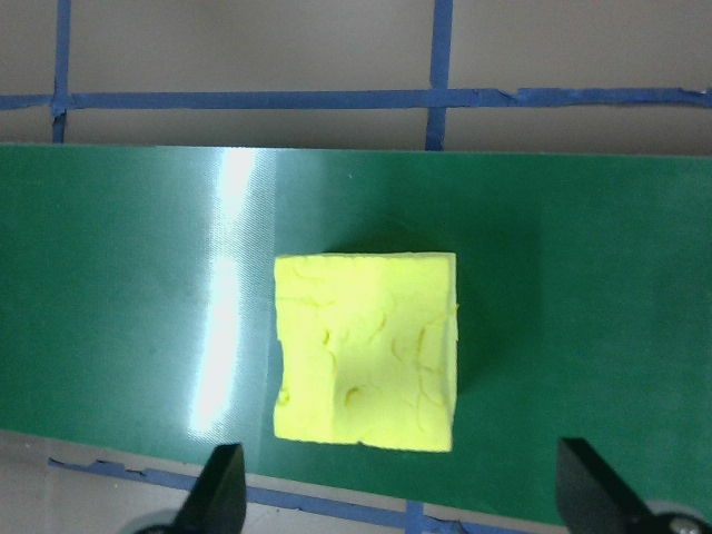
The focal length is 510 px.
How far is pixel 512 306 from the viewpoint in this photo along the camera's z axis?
0.692 ft

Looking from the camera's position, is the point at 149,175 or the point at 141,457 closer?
the point at 149,175

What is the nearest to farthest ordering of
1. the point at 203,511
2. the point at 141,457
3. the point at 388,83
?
the point at 203,511
the point at 388,83
the point at 141,457

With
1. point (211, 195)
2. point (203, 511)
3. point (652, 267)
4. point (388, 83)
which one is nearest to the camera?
point (203, 511)

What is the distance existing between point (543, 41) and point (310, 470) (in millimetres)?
246

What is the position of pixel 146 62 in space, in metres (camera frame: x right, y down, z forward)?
(-0.137, -0.130, 0.329)

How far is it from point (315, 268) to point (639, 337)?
0.130 metres

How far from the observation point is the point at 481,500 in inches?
8.46

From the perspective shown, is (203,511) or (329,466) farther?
(329,466)

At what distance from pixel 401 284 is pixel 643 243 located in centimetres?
10.0

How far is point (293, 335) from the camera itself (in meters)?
0.185

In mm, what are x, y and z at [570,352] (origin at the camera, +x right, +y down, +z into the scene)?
(84, 35, 207)

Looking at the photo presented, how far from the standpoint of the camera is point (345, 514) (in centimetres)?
31.6

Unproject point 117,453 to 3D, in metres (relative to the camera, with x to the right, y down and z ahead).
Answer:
(-0.166, 0.128, 0.350)

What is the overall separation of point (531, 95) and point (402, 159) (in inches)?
4.15

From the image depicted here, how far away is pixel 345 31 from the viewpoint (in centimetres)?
29.8

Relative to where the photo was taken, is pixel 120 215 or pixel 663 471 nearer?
pixel 663 471

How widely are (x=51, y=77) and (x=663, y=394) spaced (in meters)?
0.400

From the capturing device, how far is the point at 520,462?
8.33 inches

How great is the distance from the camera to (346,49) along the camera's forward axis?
11.75 inches

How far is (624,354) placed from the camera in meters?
0.203

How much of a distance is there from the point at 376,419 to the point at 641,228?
0.413 feet

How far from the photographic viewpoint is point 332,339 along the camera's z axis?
0.181m
